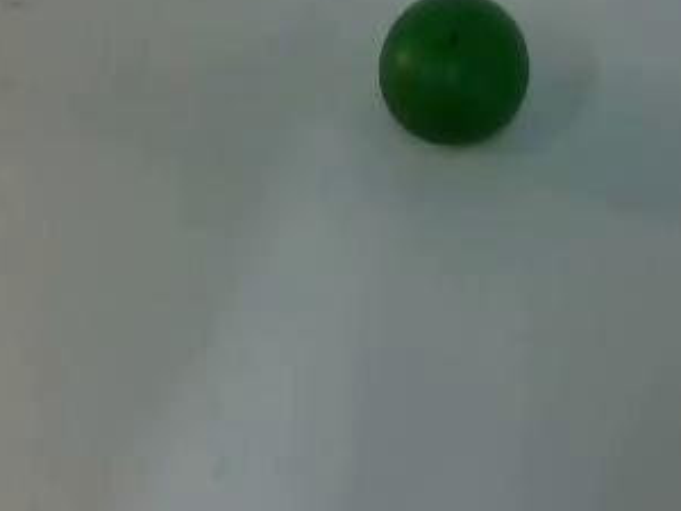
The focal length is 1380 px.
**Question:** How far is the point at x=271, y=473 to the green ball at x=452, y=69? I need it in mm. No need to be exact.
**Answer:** 124

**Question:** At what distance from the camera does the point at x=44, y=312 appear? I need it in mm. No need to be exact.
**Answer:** 413

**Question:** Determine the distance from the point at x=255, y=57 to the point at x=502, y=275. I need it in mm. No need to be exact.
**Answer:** 107

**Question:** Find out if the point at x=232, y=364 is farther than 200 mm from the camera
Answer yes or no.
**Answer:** Yes.

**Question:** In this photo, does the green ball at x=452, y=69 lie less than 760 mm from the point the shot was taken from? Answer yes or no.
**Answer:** Yes.

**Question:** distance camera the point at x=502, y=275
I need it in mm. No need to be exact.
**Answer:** 403

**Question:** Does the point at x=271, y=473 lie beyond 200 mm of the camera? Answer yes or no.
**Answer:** Yes.

